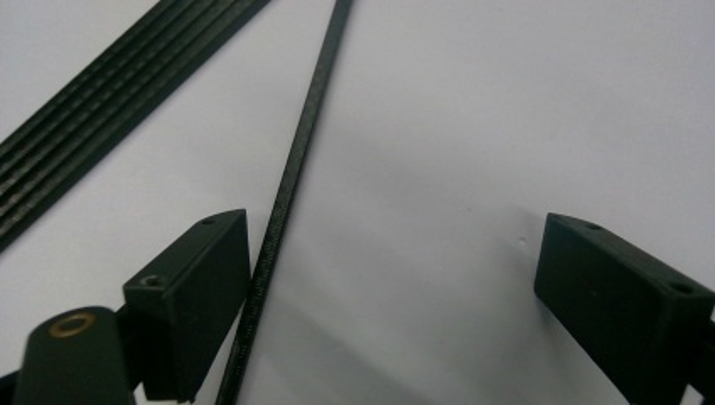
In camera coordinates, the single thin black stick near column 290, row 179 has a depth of 11.4 cm.
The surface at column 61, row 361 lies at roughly 4.9 cm from the camera.
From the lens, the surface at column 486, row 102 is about 12.2 cm away.
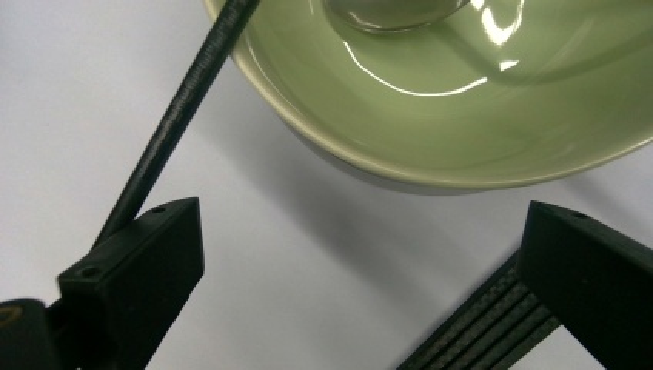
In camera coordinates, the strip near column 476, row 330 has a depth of 13.7 cm.
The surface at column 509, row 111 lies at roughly 10.5 cm from the camera.
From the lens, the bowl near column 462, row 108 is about 11.5 cm away.
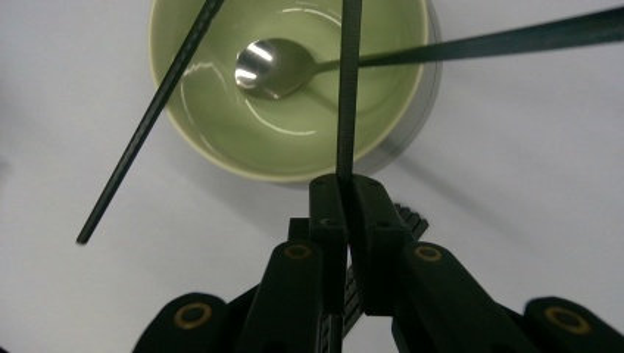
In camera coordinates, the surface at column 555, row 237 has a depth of 19.6 cm.
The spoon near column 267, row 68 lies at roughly 17.8 cm from the camera.
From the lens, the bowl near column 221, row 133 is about 16.5 cm away.
